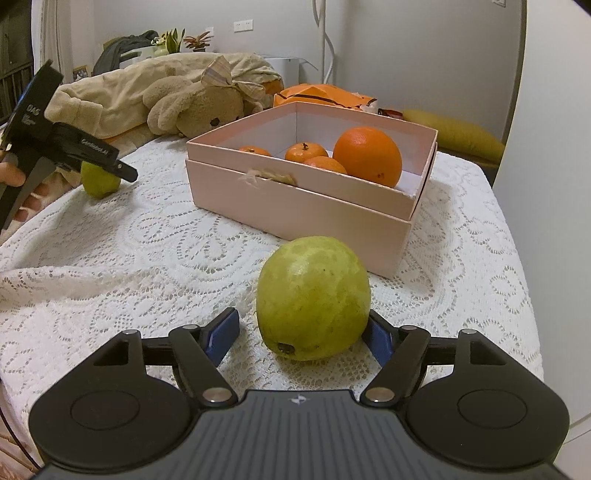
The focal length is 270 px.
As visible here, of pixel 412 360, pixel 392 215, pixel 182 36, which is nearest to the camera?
pixel 412 360

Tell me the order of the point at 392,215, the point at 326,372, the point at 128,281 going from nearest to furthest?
the point at 326,372 → the point at 392,215 → the point at 128,281

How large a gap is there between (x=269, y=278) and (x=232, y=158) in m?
0.122

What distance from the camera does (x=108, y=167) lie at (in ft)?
0.755

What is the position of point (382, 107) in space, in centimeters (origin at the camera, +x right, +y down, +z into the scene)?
(56.7, -94.5, 161.2)

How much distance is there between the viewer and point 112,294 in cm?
17.0

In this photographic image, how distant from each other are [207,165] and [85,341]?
6.56 inches

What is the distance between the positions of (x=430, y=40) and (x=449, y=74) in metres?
0.256

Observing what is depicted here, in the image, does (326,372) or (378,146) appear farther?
(378,146)

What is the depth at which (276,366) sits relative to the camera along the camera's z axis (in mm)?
139

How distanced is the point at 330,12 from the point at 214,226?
6.152ft

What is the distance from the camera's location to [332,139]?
34.6cm

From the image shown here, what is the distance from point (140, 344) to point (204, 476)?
0.180 feet

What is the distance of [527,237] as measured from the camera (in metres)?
0.500

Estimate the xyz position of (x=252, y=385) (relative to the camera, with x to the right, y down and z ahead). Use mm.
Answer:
(-24, 71, 129)

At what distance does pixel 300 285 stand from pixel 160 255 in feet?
0.490

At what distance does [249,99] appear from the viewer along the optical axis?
1.308 ft

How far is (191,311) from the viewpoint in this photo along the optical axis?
0.164 m

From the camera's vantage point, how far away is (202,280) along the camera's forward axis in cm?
18.5

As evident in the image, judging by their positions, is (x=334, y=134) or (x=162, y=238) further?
(x=334, y=134)

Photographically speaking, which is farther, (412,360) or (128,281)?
(128,281)

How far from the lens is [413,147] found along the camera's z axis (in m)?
0.298

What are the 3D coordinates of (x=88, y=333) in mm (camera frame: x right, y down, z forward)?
(-145, 58, 142)
